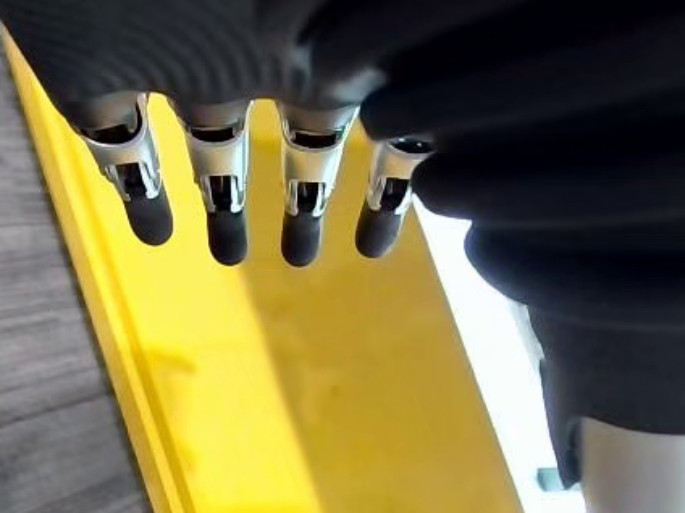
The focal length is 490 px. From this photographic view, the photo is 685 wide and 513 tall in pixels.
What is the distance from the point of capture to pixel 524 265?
69mm

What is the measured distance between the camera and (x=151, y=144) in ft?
0.414

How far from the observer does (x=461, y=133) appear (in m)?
0.066

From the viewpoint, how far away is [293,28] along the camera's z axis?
0.223 feet

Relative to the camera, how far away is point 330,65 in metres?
0.072

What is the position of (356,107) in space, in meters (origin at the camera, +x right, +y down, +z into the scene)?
(0.002, -0.025, 0.089)

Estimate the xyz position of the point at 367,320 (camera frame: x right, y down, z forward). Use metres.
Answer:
(0.028, 0.077, 0.571)

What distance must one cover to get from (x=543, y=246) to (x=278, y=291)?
45.2cm

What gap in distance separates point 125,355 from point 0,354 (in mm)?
234

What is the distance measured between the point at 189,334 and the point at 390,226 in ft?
1.055

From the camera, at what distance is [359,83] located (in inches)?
2.88

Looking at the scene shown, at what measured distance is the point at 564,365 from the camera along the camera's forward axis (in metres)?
0.075

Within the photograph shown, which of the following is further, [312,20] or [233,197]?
[233,197]

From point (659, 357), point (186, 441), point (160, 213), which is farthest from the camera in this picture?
point (186, 441)

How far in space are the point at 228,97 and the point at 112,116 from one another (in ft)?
0.088

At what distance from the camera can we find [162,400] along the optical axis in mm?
392

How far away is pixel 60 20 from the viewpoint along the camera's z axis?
0.068 meters

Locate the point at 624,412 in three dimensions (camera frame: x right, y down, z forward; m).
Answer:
(0.043, 0.024, 0.074)

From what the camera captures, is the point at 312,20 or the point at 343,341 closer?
the point at 312,20

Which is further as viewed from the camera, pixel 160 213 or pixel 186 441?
pixel 186 441

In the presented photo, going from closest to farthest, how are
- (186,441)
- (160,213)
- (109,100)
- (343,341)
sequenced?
(109,100)
(160,213)
(186,441)
(343,341)

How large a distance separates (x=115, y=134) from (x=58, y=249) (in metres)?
0.573

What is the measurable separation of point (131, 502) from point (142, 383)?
249 mm
